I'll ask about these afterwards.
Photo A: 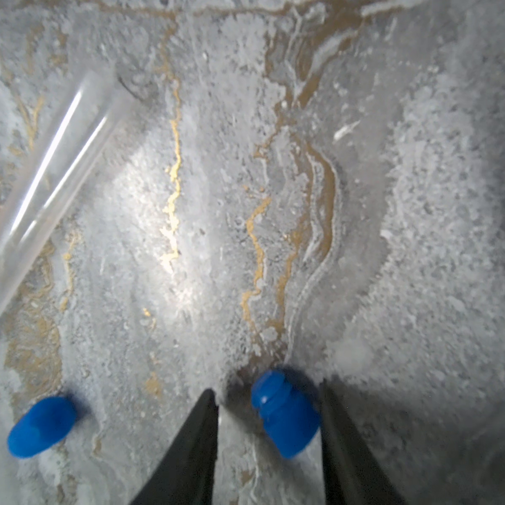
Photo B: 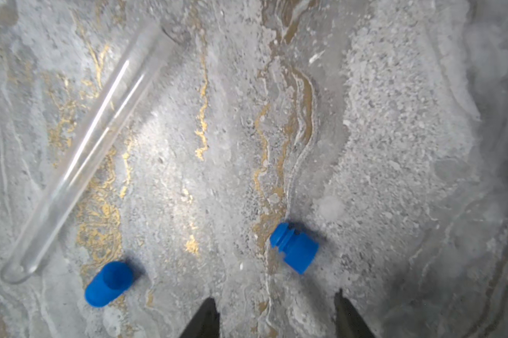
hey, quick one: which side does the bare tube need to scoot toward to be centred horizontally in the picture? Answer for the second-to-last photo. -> right
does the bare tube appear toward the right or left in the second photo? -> left
